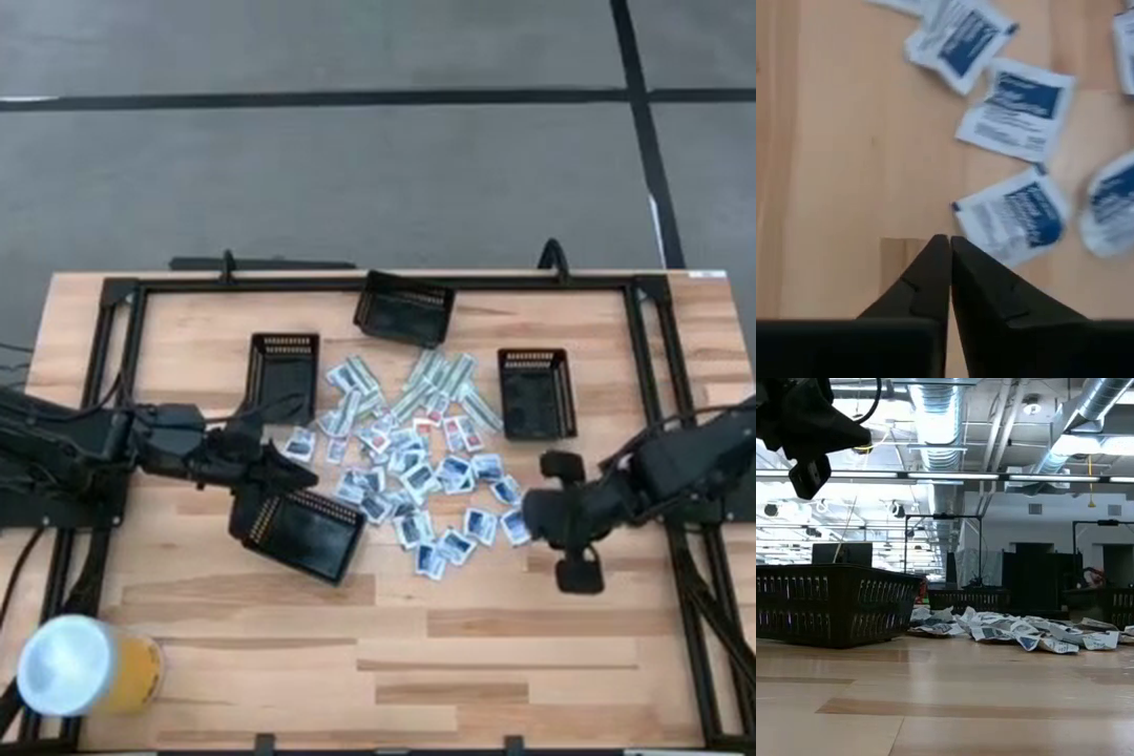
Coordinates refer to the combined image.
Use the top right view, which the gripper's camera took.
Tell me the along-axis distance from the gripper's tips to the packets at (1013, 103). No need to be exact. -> 3 in.
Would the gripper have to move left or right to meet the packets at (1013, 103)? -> Right.
